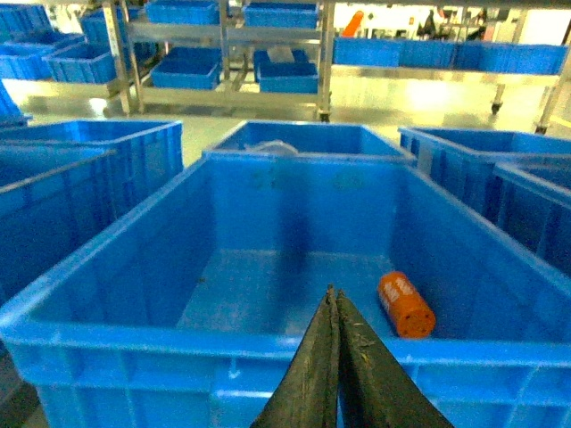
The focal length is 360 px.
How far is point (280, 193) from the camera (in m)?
0.57
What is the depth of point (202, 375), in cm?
17.4
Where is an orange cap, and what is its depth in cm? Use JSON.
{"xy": [405, 303], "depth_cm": 40.1}
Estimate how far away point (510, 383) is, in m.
0.18
